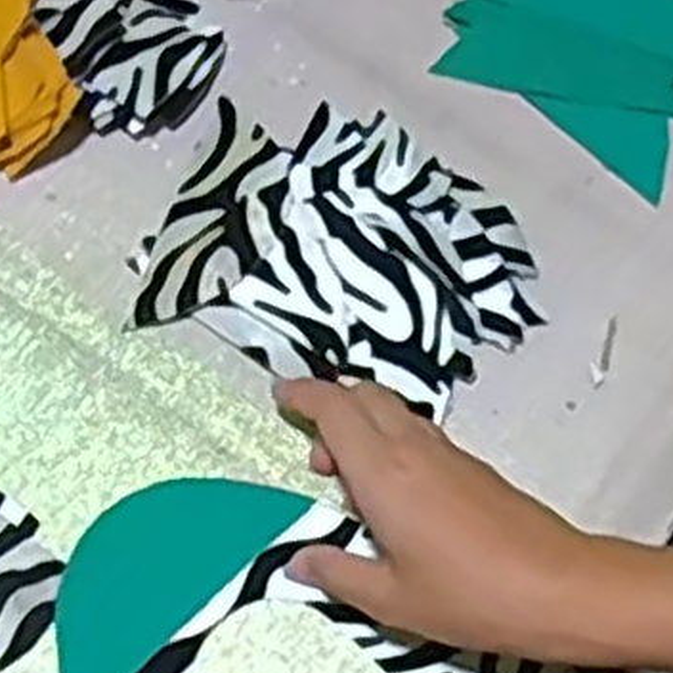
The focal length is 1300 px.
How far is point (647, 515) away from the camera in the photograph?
53.9 cm

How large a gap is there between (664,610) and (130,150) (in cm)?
29.9

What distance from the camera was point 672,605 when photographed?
41.6cm

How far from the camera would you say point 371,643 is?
1.636ft

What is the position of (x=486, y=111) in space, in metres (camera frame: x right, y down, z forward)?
(0.068, -0.102, 0.594)

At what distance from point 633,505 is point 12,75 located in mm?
313

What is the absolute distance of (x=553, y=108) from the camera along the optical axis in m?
0.595

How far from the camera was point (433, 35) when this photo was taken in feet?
1.984

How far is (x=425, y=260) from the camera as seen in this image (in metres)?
0.541

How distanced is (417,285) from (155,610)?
0.544 ft

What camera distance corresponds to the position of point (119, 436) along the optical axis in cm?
52.4

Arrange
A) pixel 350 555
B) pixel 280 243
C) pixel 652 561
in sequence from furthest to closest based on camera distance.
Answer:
pixel 280 243 > pixel 350 555 > pixel 652 561

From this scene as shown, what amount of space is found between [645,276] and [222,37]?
214mm

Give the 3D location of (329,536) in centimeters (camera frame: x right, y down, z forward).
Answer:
(-0.3, 7.7, 50.5)

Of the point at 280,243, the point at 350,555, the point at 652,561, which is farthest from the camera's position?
the point at 280,243

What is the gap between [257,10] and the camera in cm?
60.0

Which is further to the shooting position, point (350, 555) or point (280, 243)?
point (280, 243)

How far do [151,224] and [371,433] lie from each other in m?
0.153

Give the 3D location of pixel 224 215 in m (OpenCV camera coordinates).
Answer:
(-0.047, -0.051, 0.547)

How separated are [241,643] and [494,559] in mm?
112

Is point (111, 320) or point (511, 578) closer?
point (511, 578)

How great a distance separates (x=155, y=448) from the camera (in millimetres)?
523

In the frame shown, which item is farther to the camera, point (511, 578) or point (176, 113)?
point (176, 113)
